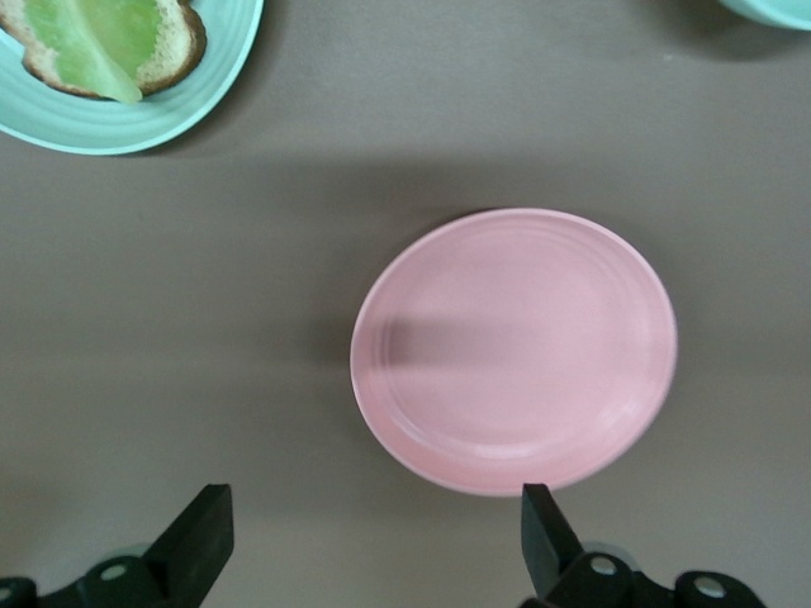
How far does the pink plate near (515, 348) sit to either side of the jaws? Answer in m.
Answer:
0.080 meters to the right
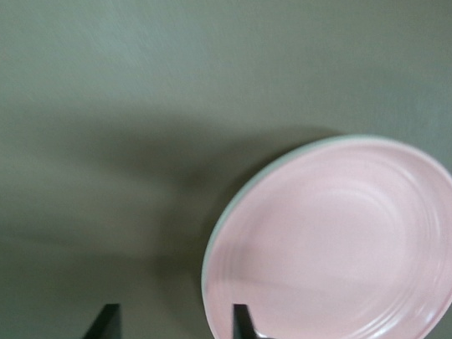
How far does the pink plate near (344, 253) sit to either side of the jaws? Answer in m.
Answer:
0.124 meters to the right
